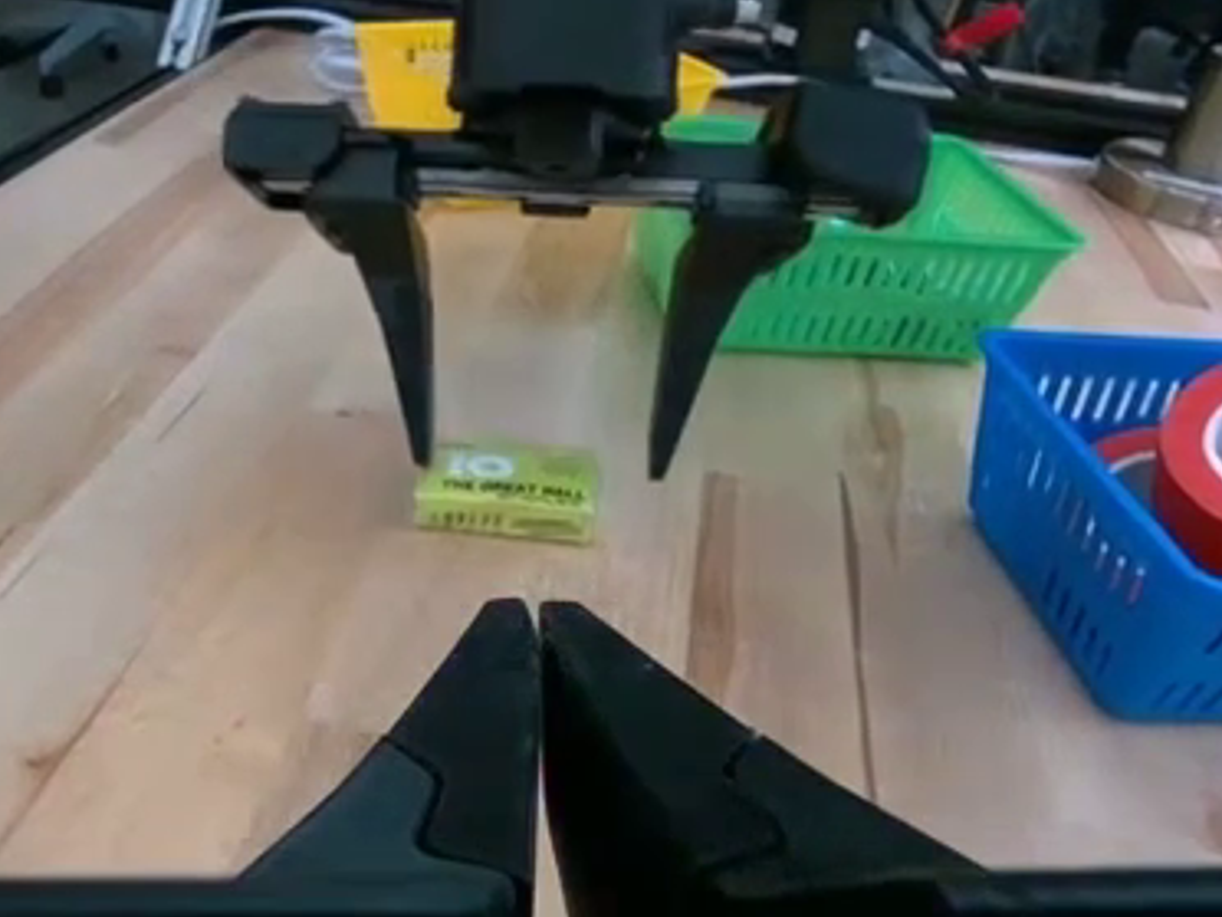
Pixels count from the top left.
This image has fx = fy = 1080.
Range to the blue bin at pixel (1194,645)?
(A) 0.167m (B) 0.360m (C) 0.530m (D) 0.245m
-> (D) 0.245m
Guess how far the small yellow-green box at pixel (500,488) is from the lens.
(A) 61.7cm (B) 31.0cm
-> (B) 31.0cm
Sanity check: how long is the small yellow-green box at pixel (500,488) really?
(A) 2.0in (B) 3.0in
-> (A) 2.0in
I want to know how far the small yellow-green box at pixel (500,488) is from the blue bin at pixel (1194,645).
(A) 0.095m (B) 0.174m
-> (B) 0.174m
